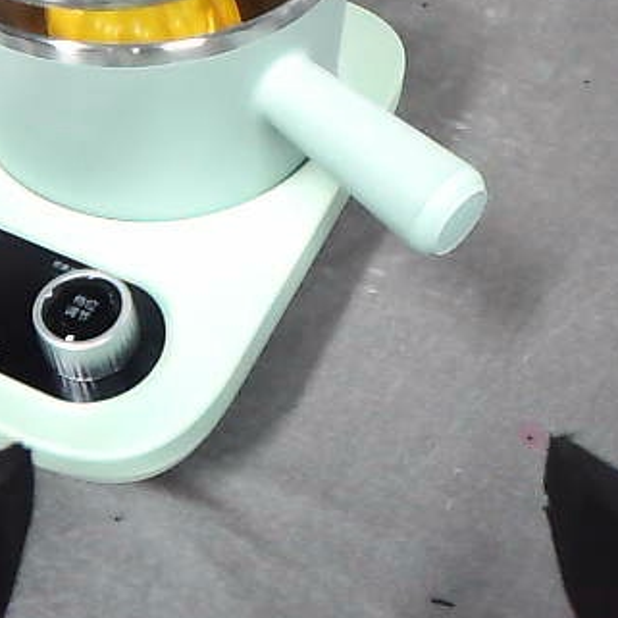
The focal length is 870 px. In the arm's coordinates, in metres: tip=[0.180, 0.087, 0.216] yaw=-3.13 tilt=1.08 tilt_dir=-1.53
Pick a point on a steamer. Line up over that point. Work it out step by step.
Steamer: pixel (137, 120)
Spot straight below the gripper: below the picture
Gap right in the picture ~ -0.055 m
Gap up in the picture ~ 0.166 m
Picture right, in the arm's axes = (cos(yaw), sin(yaw)) = (cos(-3.13), sin(-3.13)) = (-1.000, -0.012)
Picture up, in the arm's axes = (-sin(yaw), cos(yaw)) = (0.012, -1.000)
Move = gap right * picture right + gap up * picture up = -0.055 * (-1.000, -0.012) + 0.166 * (0.012, -1.000) = (0.057, -0.165) m
Target = tip + move = (0.180, 0.087) + (0.057, -0.165) = (0.237, -0.078) m
Distance to move = sqrt(0.057**2 + (-0.165)**2) = 0.175 m
Already lined up (within 0.02 m)? 0.175 >= 0.02, so no
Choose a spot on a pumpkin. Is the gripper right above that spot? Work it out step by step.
Pumpkin: pixel (141, 22)
Spot straight below the gripper: below the picture
Gap right in the picture ~ -0.053 m
Gap up in the picture ~ 0.187 m
Picture right, in the arm's axes = (cos(yaw), sin(yaw)) = (cos(-3.13), sin(-3.13)) = (-1.000, -0.012)
Picture up, in the arm's axes = (-sin(yaw), cos(yaw)) = (0.012, -1.000)
Move = gap right * picture right + gap up * picture up = -0.053 * (-1.000, -0.012) + 0.187 * (0.012, -1.000) = (0.055, -0.186) m
Target = tip + move = (0.180, 0.087) + (0.055, -0.186) = (0.235, -0.099) m
Distance to move = sqrt(0.055**2 + (-0.186)**2) = 0.194 m
Lined up (within 0.02 m)? 0.194 >= 0.02, so no
